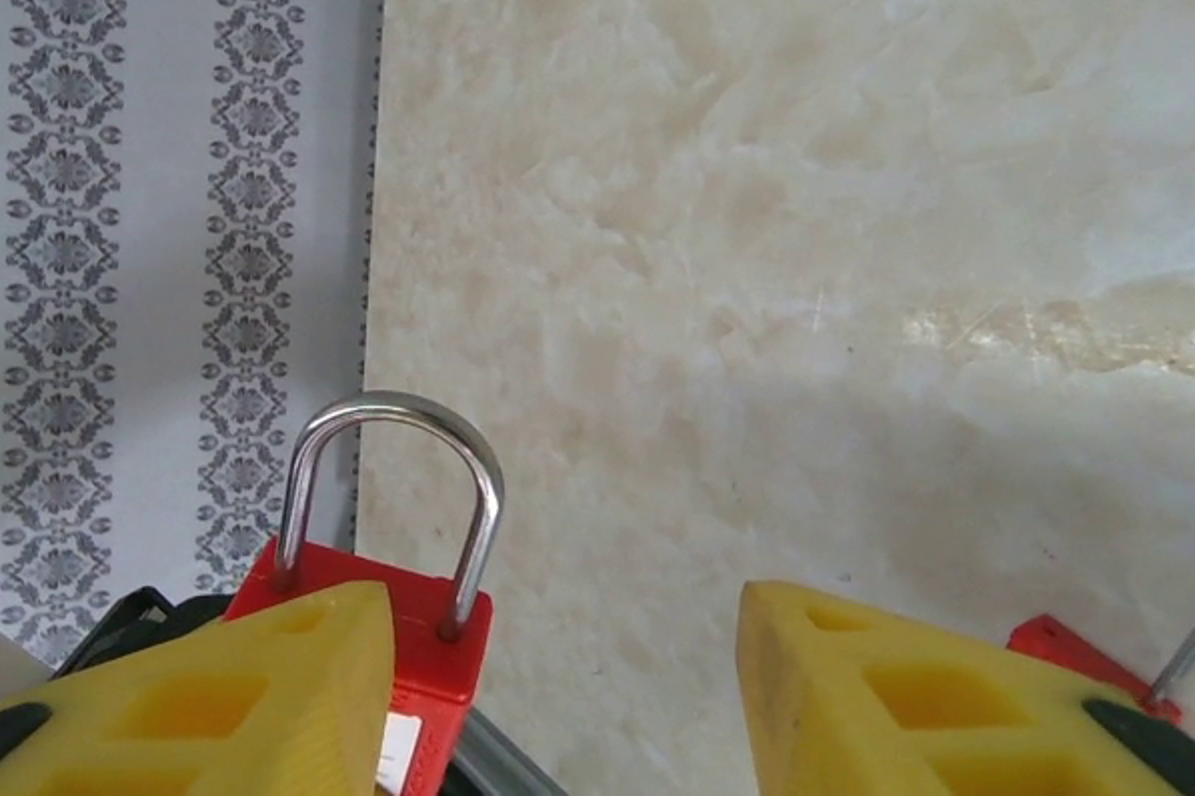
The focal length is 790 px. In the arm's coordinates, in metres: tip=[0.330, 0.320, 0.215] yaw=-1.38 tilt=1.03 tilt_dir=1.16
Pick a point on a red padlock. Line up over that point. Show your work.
Red padlock: pixel (441, 615)
Where the gripper would land: (1160, 475)
Gap right in the picture ≈ -0.033 m
Gap up in the picture ≈ -0.007 m
Picture right, in the arm's axes = (cos(yaw), sin(yaw)) = (cos(-1.38), sin(-1.38)) = (0.190, -0.982)
Picture up, in the arm's axes = (-sin(yaw), cos(yaw)) = (0.982, 0.190)
Move = gap right · picture right + gap up · picture up = -0.033 · (0.190, -0.982) + (-0.007) · (0.982, 0.190) = (-0.013, 0.031) m
Goal = tip + move = (0.330, 0.320) + (-0.013, 0.031) = (0.317, 0.351) m
Length of the move = √((-0.013)² + 0.031²) = 0.034 m
Lined up already (within 0.02 m)? 0.034 ≥ 0.02, so no
